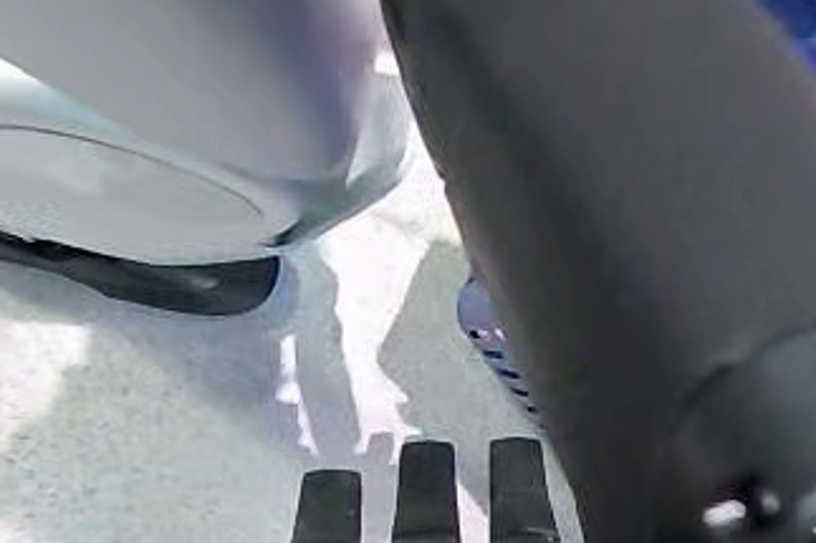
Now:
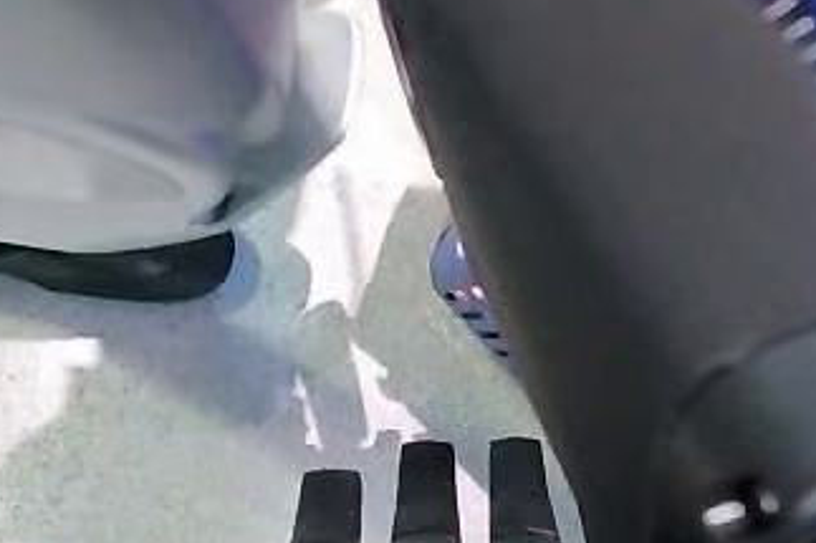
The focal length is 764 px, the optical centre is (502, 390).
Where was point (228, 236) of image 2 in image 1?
[274, 259]
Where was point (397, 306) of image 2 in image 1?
[421, 336]
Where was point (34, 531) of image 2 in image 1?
[67, 519]
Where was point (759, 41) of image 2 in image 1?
on the gripper
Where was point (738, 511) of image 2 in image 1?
on the gripper
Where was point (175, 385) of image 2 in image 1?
[211, 393]
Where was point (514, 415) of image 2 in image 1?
hidden
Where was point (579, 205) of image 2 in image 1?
on the gripper
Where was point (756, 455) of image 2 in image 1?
on the gripper
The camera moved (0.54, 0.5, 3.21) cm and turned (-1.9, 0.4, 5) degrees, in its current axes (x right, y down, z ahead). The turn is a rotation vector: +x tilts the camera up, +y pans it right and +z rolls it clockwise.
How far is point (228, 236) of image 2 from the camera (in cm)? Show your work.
In image 1: (274, 259)
Lens distortion: small
With the camera's turn undone = (274, 259) rotated by (1.9, -0.4, -5) degrees = (255, 253)
Disparity in x = 255 - 228 = 27 px
Pixels from centre = 255 - 502 = -247 px
Depth = (focal length * move right - pixels from centre * move ahead) / disparity = (764 * 0.54 - (-247) * 3.21) / 27 = (412.56 - (-792.87)) / 27 = 1205.43 / 27 = 44.6 cm
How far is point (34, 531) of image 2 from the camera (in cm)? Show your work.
In image 1: (67, 519)
Lens distortion: small
With the camera's turn undone = (67, 519) rotated by (1.9, -0.4, -5) degrees = (74, 531)
Disparity in x = 74 - 34 = 40 px
Pixels from centre = 74 - 502 = -428 px
Depth = (focal length * move right - pixels from centre * move ahead) / disparity = (764 * 0.54 - (-428) * 3.21) / 40 = (412.56 - (-1373.88)) / 40 = 1786.44 / 40 = 44.7 cm
